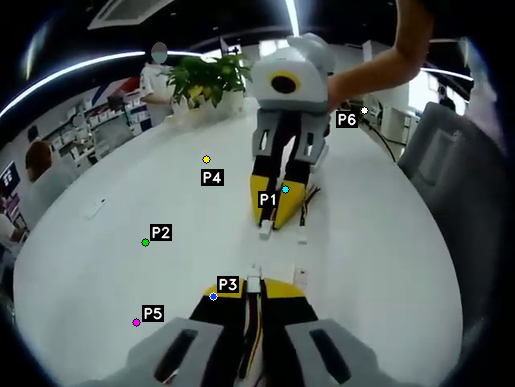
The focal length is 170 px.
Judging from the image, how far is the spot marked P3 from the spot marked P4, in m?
0.295
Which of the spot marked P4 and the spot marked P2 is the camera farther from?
spot marked P4
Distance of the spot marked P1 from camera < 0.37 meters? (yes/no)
Yes
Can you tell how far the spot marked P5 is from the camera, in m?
0.089
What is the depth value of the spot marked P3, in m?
0.082
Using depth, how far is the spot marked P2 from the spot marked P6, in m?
4.970
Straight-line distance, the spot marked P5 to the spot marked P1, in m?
0.194
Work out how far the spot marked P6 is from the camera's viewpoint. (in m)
3.352
